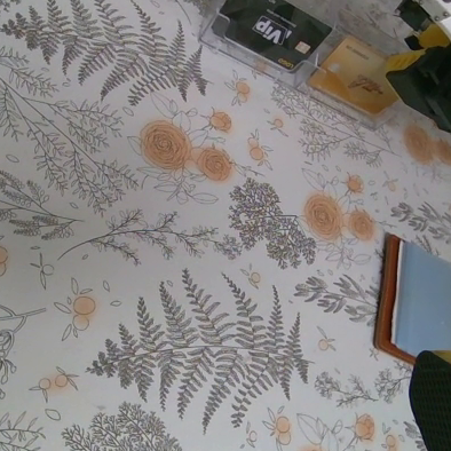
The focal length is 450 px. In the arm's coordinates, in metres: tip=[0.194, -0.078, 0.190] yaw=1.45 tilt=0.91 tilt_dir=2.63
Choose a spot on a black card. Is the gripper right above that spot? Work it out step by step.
Black card: pixel (267, 24)
Where the gripper would land: (48, 381)
Error right in the picture ≈ 0.143 m
Error up in the picture ≈ 0.274 m
Picture right, in the arm's axes = (cos(yaw), sin(yaw)) = (cos(1.45), sin(1.45)) = (0.121, 0.993)
Picture up, in the arm's axes = (-sin(yaw), cos(yaw)) = (-0.993, 0.121)
Move = error right × picture right + error up × picture up = 0.143 × (0.121, 0.993) + 0.274 × (-0.993, 0.121) = (-0.255, 0.175) m
New position = tip + move = (0.194, -0.078) + (-0.255, 0.175) = (-0.061, 0.097) m
Distance to move = √((-0.255)² + 0.175²) = 0.309 m
Lined up (within 0.02 m)? 0.309 ≥ 0.02, so no
